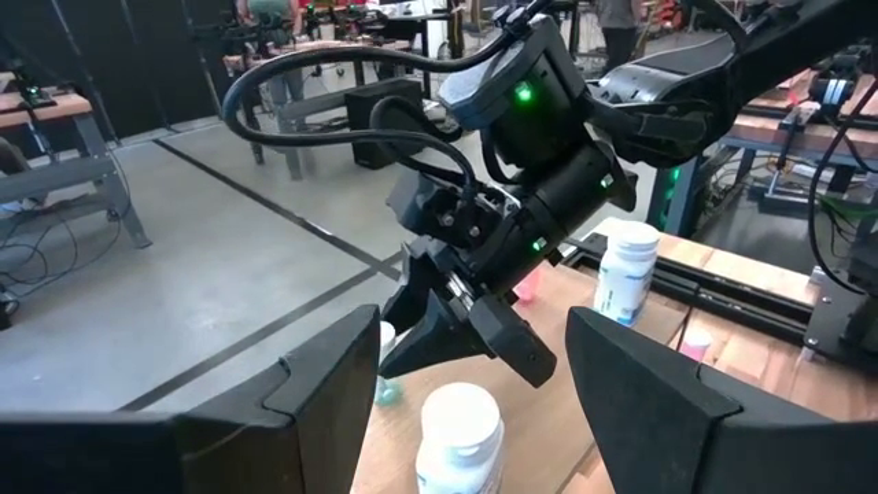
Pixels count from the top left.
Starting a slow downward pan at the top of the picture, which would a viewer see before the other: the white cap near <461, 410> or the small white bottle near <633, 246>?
The small white bottle.
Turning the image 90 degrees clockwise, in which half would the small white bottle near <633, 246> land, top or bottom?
Bottom.
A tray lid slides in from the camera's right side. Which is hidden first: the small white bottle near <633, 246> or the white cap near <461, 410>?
The small white bottle.
